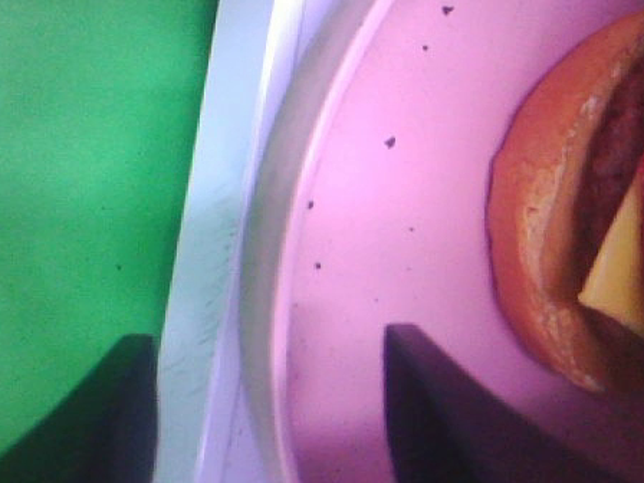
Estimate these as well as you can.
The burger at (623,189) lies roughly 4 inches from the fingertips.
